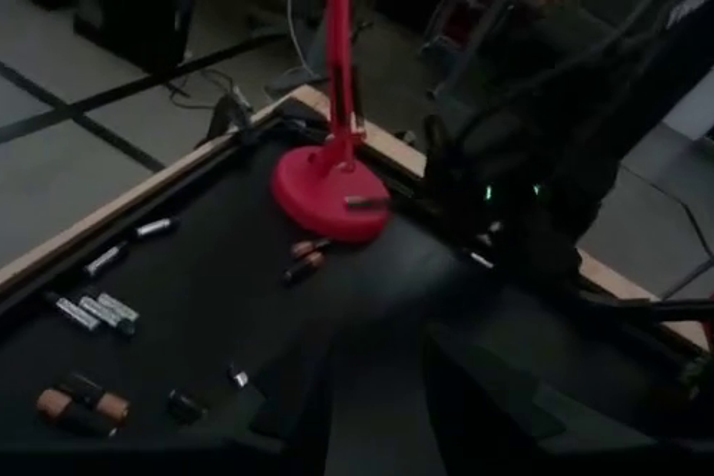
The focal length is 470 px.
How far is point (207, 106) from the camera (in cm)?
213.8
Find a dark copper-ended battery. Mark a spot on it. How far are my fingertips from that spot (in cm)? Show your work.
Where the fingertips would meet: pixel (371, 343), depth: about 11.0 cm
Dark copper-ended battery: pixel (88, 393), depth: about 29.2 cm
Ahead = object depth - fingertip depth = 29.2 - 11.0 = 18.2 cm
Right of the fingertips: about -16.2 cm
Down from the fingertips: about 6.4 cm
Distance = sqrt(ahead^2 + right^2 + down^2) = sqrt(18.2^2 + (-16.2)^2 + 6.4^2) = 25.2 cm
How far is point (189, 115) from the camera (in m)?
2.041
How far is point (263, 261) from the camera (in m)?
0.450
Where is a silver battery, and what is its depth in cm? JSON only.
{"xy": [103, 298], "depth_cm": 34.5}
